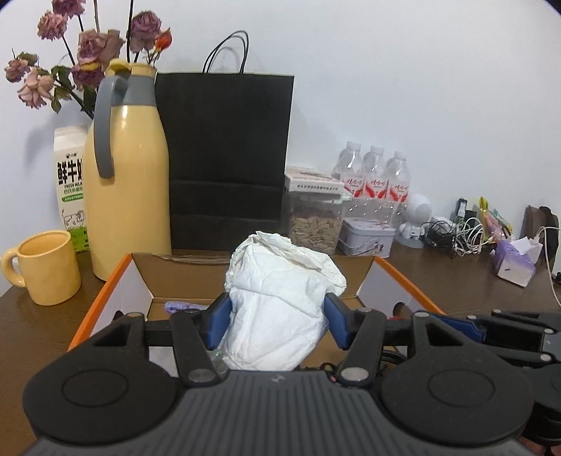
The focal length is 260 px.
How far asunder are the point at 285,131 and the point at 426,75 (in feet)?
1.494

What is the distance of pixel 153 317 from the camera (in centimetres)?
27.7

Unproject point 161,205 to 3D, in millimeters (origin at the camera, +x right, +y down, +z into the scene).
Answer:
(-169, -41, 349)

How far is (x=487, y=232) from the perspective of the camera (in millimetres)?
611

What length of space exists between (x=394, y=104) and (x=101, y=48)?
620 millimetres

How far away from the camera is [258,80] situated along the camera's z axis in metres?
0.390

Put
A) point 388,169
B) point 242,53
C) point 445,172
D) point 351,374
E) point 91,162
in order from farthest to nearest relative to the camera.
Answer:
1. point 445,172
2. point 388,169
3. point 242,53
4. point 91,162
5. point 351,374

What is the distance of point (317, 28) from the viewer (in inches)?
17.69

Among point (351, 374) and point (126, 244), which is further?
point (126, 244)

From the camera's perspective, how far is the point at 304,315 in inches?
5.15

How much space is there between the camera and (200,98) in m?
0.397

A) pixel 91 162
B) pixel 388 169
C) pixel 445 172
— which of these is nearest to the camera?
pixel 91 162

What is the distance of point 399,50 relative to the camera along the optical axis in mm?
483

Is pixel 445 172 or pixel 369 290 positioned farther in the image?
pixel 445 172

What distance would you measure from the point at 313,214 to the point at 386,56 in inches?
17.39

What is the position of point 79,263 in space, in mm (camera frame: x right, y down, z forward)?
(-344, 51, 353)

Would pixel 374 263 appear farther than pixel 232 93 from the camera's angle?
No

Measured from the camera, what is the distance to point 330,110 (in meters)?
0.529

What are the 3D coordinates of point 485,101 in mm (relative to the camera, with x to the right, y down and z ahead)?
(654, -419, 551)

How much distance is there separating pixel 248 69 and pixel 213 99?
0.474ft

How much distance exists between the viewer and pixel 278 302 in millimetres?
132

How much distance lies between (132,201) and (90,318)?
7.13 inches

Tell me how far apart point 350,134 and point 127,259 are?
515 mm
